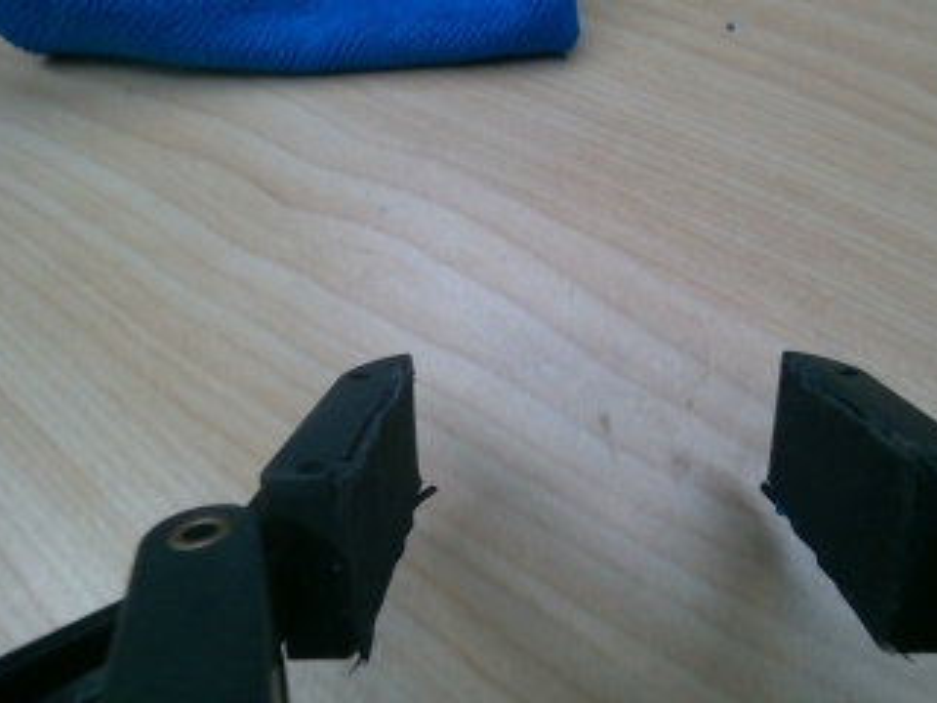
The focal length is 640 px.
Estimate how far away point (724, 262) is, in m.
0.143
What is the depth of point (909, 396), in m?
0.125
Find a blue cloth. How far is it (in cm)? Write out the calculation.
Location: (229, 36)
Opposite edges: (4, 36), (575, 36)
Size in the image = 575 - 4 = 571 px
Real size ≈ 15.7 cm
Depth = focal length * real size / size in the image = 640 * 15.7 / 571 = 17.6 cm
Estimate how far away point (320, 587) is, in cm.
6.7
